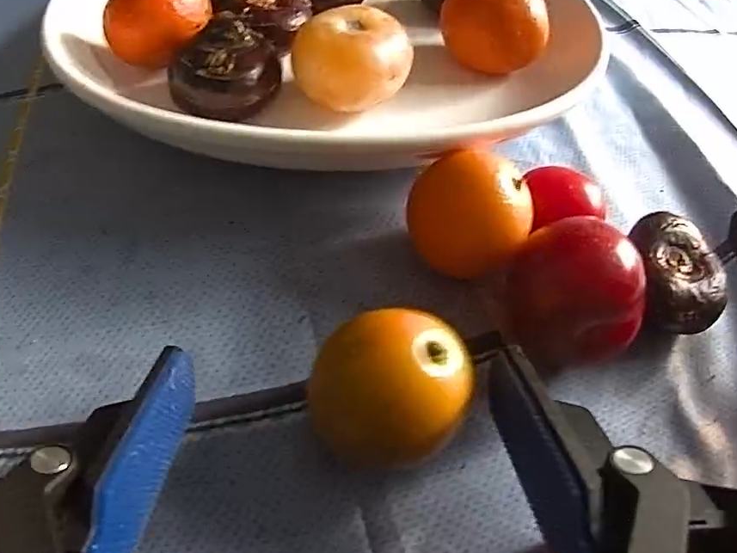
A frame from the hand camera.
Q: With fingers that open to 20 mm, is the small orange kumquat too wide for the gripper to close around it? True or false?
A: True
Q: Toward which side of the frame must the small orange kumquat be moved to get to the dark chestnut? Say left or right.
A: Right
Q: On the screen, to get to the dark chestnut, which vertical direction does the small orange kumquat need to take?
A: Up
